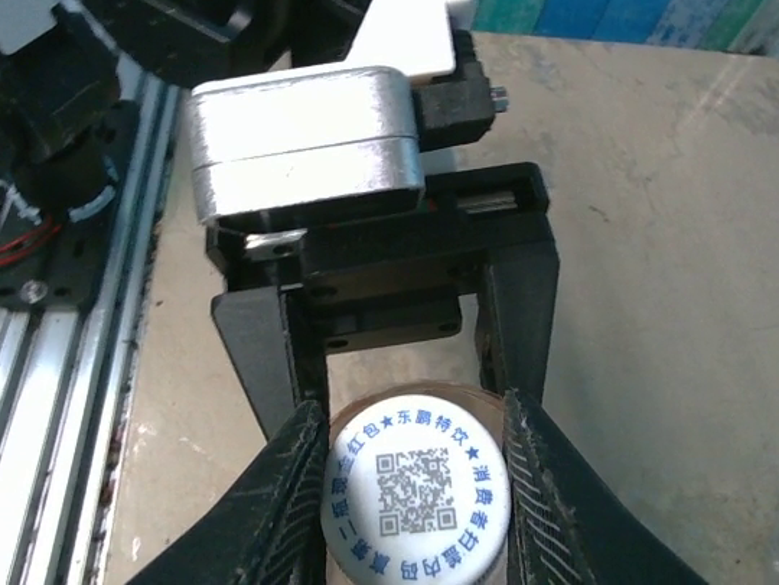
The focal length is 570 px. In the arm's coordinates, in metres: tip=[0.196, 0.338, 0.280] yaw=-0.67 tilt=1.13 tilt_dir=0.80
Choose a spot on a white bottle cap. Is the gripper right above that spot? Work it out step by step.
White bottle cap: pixel (417, 499)
Going straight down, the gripper lands at: (327, 580)
Offset right in the image ~ -0.006 m (measured parallel to the ground, though from here the point appears right of the landing spot)
Offset up in the image ~ -0.017 m (measured parallel to the ground, though from here the point appears above the landing spot)
Image right, in the arm's axes = (cos(yaw), sin(yaw)) = (cos(-0.67), sin(-0.67)) = (0.784, -0.621)
Image up, in the arm's axes = (-sin(yaw), cos(yaw)) = (0.621, 0.784)
Move = offset right * image right + offset up * image up = -0.006 * (0.784, -0.621) + (-0.017) * (0.621, 0.784) = (-0.015, -0.010) m
Target = tip + move = (0.196, 0.338) + (-0.015, -0.010) = (0.181, 0.328) m
Length of the move = sqrt((-0.015)**2 + (-0.010)**2) = 0.018 m
Lined up (within 0.02 m)? 0.018 < 0.02, so yes
